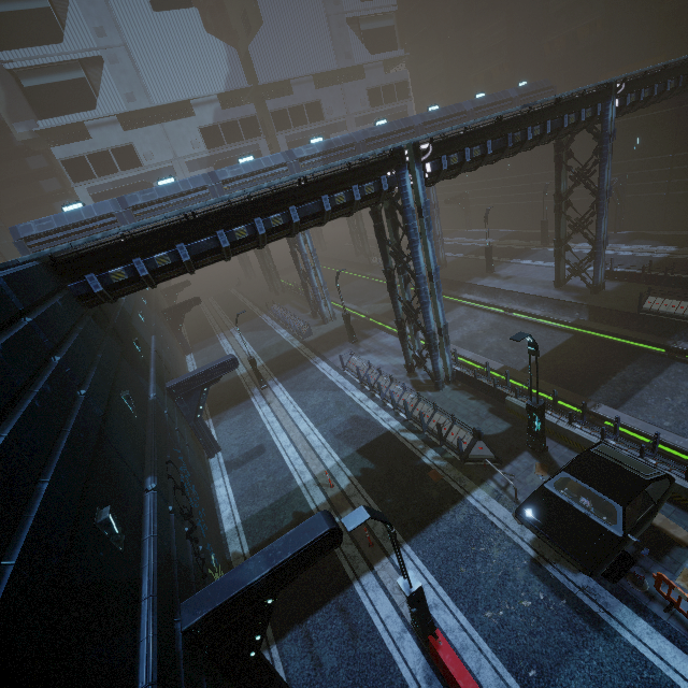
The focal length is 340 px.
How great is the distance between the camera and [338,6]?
46656mm

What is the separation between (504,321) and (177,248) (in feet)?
73.8

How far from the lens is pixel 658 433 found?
11.7 metres

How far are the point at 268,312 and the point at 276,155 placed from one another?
1767 cm

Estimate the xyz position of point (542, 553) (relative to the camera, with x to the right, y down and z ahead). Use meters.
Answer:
(6.15, 6.48, 10.66)

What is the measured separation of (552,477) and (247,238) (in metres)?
12.6

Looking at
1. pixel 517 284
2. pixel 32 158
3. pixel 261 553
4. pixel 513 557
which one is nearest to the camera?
pixel 261 553

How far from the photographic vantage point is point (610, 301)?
865 inches

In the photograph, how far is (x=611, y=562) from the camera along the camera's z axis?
873 centimetres

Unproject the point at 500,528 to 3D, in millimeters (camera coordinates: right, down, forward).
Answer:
(5296, 6243, 11648)

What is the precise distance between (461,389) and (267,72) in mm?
49258

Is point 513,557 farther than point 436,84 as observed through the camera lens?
No

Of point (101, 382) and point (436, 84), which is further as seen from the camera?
point (436, 84)

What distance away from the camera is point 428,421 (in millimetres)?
16312

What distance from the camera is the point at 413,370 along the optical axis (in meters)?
20.5

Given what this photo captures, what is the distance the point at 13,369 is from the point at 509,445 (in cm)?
1568

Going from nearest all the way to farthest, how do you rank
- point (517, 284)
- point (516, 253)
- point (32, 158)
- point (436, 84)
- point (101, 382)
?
1. point (101, 382)
2. point (517, 284)
3. point (516, 253)
4. point (32, 158)
5. point (436, 84)

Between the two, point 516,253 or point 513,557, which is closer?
point 513,557

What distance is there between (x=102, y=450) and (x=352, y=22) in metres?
63.1

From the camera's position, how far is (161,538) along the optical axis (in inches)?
316

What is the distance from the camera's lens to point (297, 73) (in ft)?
153

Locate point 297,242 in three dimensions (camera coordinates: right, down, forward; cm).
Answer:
(-382, -830, 2809)

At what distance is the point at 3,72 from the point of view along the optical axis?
36.7 m
